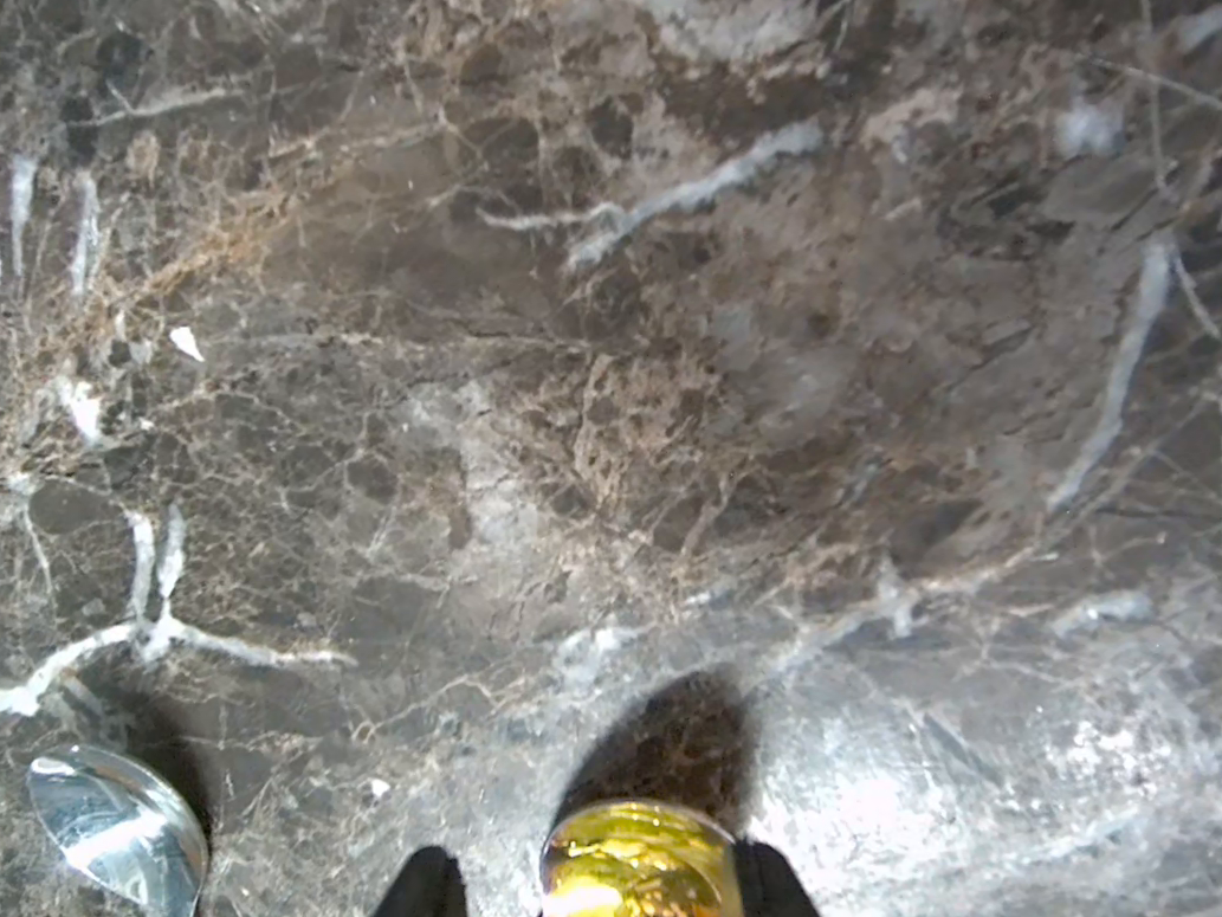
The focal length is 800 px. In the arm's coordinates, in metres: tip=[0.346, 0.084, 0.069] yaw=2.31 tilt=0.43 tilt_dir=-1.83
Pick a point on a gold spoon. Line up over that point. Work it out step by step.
Gold spoon: pixel (633, 901)
Spot straight below the gripper: (661, 675)
Gap right in the image ≈ -0.002 m
Gap up in the image ≈ -0.035 m
Image right, in the arm's axes = (cos(yaw), sin(yaw)) = (cos(2.31), sin(2.31)) = (-0.674, 0.739)
Image up, in the arm's axes = (-sin(yaw), cos(yaw)) = (-0.739, -0.674)
Move = gap right · image right + gap up · image up = -0.002 · (-0.674, 0.739) + (-0.035) · (-0.739, -0.674) = (0.027, 0.022) m
Goal = tip + move = (0.346, 0.084) + (0.027, 0.022) = (0.373, 0.106) m
Length of the move = √(0.027² + 0.022²) = 0.035 m
Lined up before moving (within 0.02 m)? 0.035 ≥ 0.02, so no
